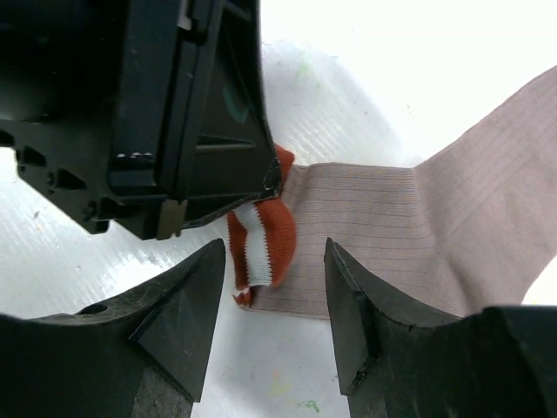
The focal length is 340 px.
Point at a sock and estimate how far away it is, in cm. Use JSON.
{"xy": [262, 226], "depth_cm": 16.0}
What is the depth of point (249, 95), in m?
0.12
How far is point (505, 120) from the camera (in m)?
0.19
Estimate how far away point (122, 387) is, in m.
0.06
